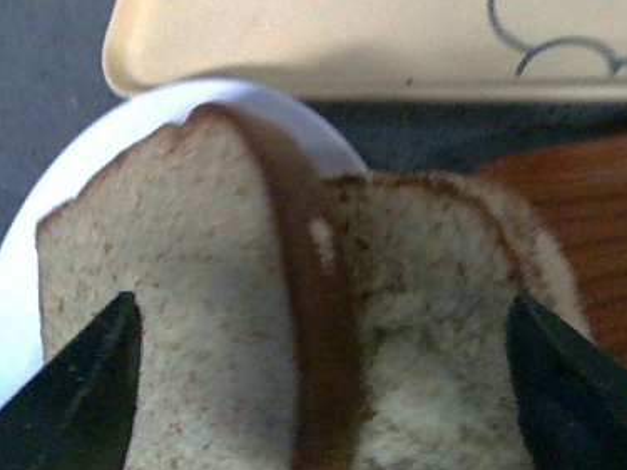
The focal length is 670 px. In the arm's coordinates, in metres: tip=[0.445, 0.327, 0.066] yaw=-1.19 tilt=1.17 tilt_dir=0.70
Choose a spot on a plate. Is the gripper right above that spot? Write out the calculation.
Plate: at (4, 347)
Spot straight below the gripper: (447, 376)
Error right in the picture ≈ -0.201 m
Error up in the picture ≈ 0.043 m
Picture right, in the arm's axes = (cos(yaw), sin(yaw)) = (cos(-1.19), sin(-1.19)) = (0.372, -0.928)
Picture up, in the arm's axes = (-sin(yaw), cos(yaw)) = (0.928, 0.372)
Move = error right × picture right + error up × picture up = -0.201 × (0.372, -0.928) + 0.043 × (0.928, 0.372) = (-0.035, 0.203) m
New position = tip + move = (0.445, 0.327) + (-0.035, 0.203) = (0.410, 0.530) m
Length of the move = √((-0.035)² + 0.203²) = 0.206 m
Lined up (within 0.02 m)? 0.206 ≥ 0.02, so no
